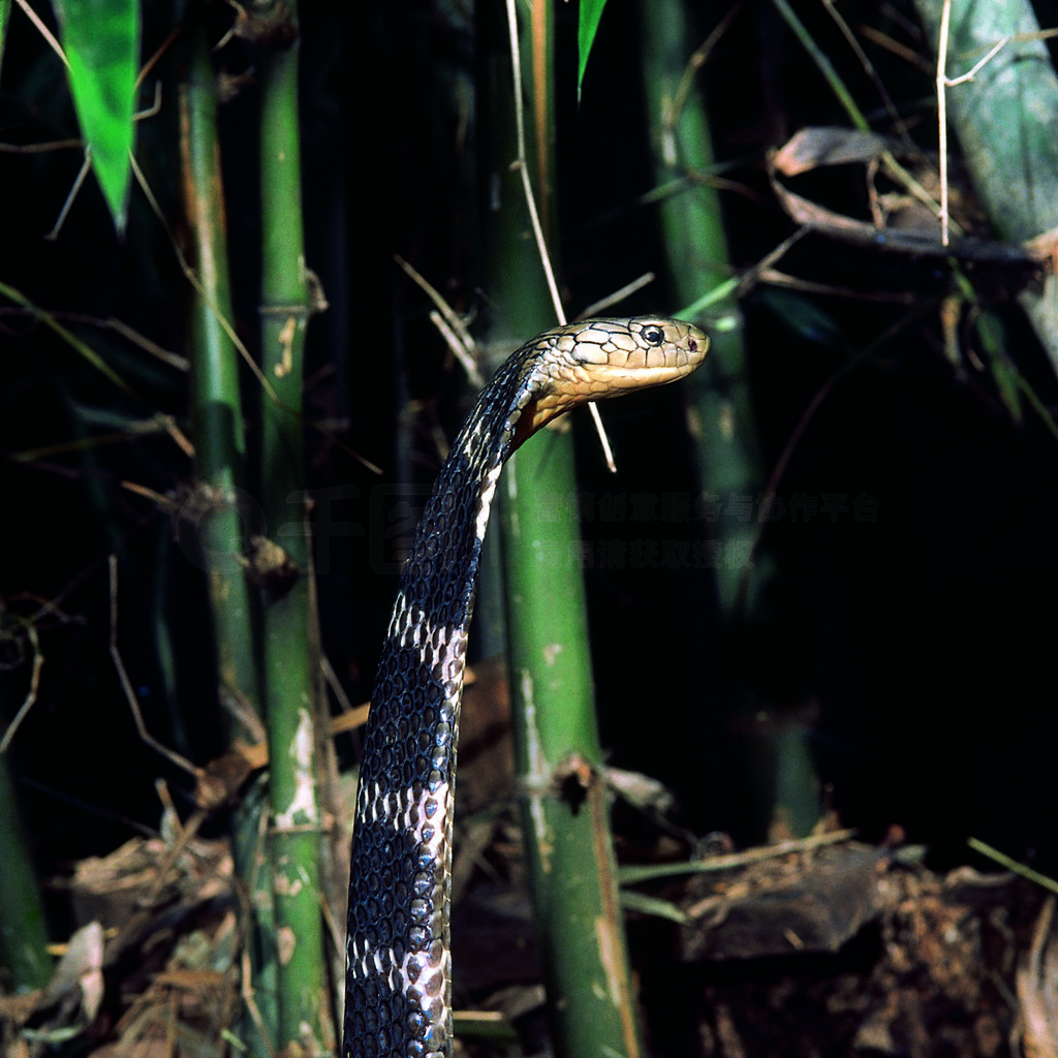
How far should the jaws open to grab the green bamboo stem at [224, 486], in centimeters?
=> 2.2 cm
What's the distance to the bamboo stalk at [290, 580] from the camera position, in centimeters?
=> 83.9 cm
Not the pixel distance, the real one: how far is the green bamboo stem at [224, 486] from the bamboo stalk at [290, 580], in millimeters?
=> 103 mm
